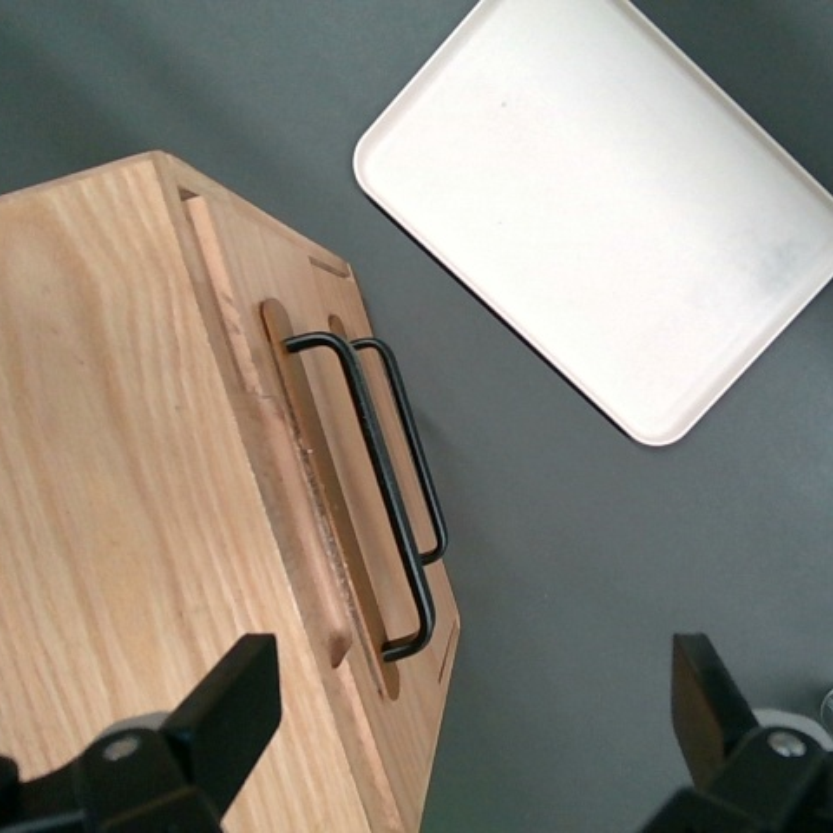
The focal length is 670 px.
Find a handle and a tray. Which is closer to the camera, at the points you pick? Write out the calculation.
Handle: at (403, 646), depth ≈ 32.9 cm
Tray: at (561, 157), depth ≈ 57.4 cm
Depths: 32.9 < 57.4
Closer: handle
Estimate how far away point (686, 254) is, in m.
0.581
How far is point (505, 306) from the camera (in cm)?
58.6
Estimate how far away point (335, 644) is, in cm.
29.8
